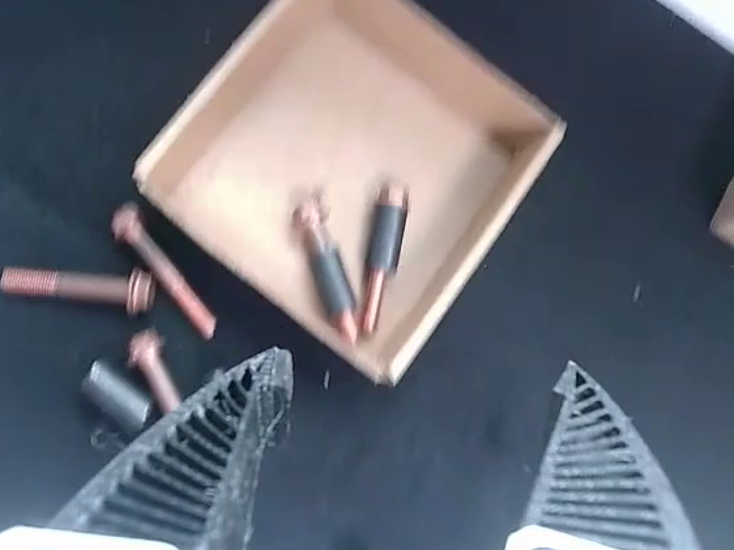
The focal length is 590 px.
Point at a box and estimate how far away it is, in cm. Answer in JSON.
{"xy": [233, 97], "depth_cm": 30.3}
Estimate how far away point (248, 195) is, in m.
0.317
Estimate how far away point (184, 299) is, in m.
0.307
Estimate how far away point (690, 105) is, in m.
0.351
